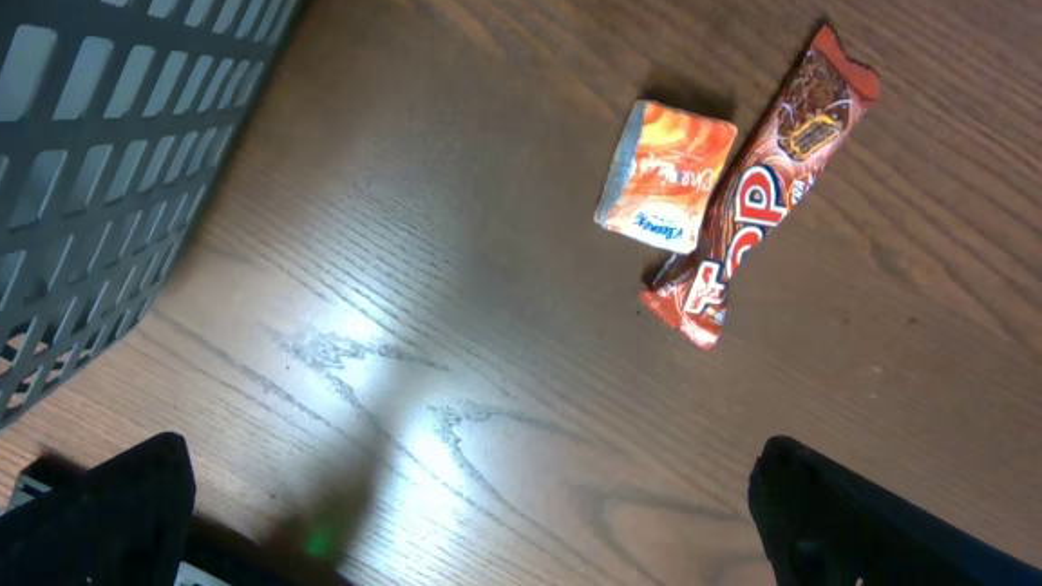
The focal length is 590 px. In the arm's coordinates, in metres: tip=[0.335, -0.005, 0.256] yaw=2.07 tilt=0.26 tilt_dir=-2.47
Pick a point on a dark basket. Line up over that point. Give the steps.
Dark basket: pixel (84, 46)
Where the gripper would land: (486, 227)
Gap right in the picture ~ -0.113 m
Gap up in the picture ~ 0.077 m
Picture right, in the arm's axes = (cos(yaw), sin(yaw)) = (cos(2.07), sin(2.07)) = (-0.479, 0.878)
Picture up, in the arm's axes = (-sin(yaw), cos(yaw)) = (-0.878, -0.479)
Move = gap right * picture right + gap up * picture up = -0.113 * (-0.479, 0.878) + 0.077 * (-0.878, -0.479) = (-0.013, -0.136) m
New position = tip + move = (0.335, -0.005) + (-0.013, -0.136) = (0.322, -0.141) m
Distance to move = sqrt((-0.013)**2 + (-0.136)**2) = 0.137 m
Lined up before the move (within 0.02 m)? 0.137 >= 0.02, so no
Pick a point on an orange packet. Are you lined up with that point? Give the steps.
Orange packet: pixel (673, 145)
Where the gripper would land: (486, 227)
Gap right in the picture ~ 0.098 m
Gap up in the picture ~ 0.050 m
Picture right, in the arm's axes = (cos(yaw), sin(yaw)) = (cos(2.07), sin(2.07)) = (-0.479, 0.878)
Picture up, in the arm's axes = (-sin(yaw), cos(yaw)) = (-0.878, -0.479)
Move = gap right * picture right + gap up * picture up = 0.098 * (-0.479, 0.878) + 0.050 * (-0.878, -0.479) = (-0.091, 0.062) m
New position = tip + move = (0.335, -0.005) + (-0.091, 0.062) = (0.244, 0.057) m
Distance to move = sqrt((-0.091)**2 + 0.062**2) = 0.110 m
Lined up (within 0.02 m)? 0.110 >= 0.02, so no
